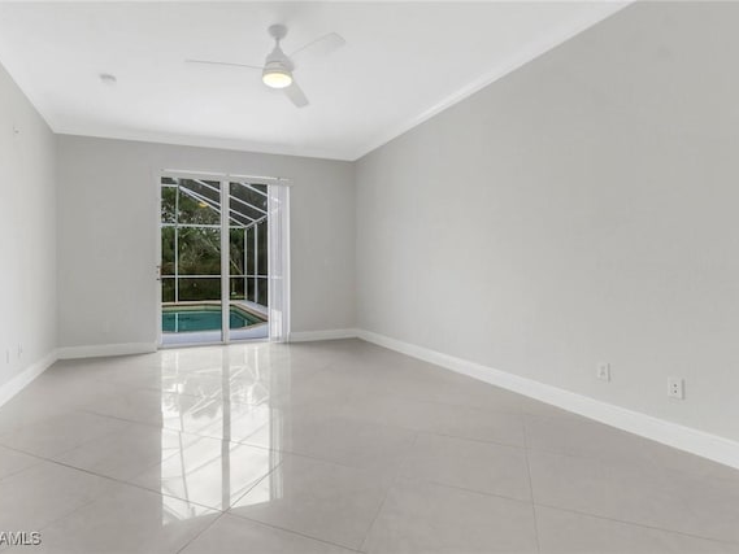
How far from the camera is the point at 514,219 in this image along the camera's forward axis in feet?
11.5

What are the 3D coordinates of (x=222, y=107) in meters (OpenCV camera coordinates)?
(-1.51, -1.75, 4.41)

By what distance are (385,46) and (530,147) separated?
1355 millimetres

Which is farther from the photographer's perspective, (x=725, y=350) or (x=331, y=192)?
(x=331, y=192)

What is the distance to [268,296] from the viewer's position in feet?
20.6

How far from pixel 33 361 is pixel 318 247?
3.45 meters

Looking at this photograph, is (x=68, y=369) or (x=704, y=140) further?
(x=68, y=369)

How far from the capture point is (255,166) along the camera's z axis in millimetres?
5824

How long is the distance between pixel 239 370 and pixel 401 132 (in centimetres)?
324

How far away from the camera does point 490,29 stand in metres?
3.02

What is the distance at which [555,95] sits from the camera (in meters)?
3.13

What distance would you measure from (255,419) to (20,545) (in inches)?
55.6

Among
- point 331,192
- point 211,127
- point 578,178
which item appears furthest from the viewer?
point 331,192

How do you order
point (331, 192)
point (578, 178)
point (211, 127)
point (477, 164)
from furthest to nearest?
point (331, 192) > point (211, 127) > point (477, 164) > point (578, 178)

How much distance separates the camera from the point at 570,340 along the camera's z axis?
3.04 m

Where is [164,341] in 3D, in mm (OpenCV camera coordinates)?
(-2877, 910, 5982)

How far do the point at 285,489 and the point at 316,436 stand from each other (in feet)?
2.10

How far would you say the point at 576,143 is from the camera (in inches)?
117

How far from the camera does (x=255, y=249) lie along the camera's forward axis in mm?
6748

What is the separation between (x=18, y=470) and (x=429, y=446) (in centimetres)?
210

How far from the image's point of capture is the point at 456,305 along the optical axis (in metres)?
4.20

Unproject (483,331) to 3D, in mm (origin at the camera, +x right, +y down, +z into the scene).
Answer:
(1024, 489, 3850)

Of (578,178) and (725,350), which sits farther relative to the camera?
(578,178)
